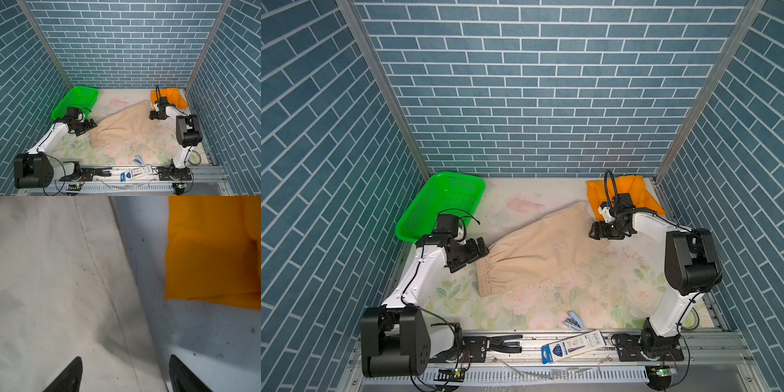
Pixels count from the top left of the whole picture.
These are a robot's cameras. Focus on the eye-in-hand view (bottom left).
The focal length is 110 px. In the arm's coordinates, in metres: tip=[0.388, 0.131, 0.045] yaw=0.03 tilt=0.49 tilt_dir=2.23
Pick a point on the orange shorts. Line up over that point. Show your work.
Orange shorts: at (218, 255)
Going straight down, the gripper lands at: (127, 348)
Gap right in the picture ≈ 0.071 m
Gap up in the picture ≈ 0.080 m
Picture right, in the arm's axes = (cos(yaw), sin(yaw)) = (cos(0.03), sin(0.03)) = (1.000, 0.030)
Picture up, in the arm's axes = (-sin(yaw), cos(yaw)) = (-0.030, 1.000)
Move = gap right × picture right + gap up × picture up = 0.071 × (1.000, 0.030) + 0.080 × (-0.030, 1.000) = (0.069, 0.082) m
New position = tip + move = (0.388, 0.131) + (0.069, 0.082) = (0.457, 0.213) m
Length of the move = √(0.069² + 0.082²) = 0.107 m
Lined up to begin with (within 0.02 m)? 0.107 ≥ 0.02, so no
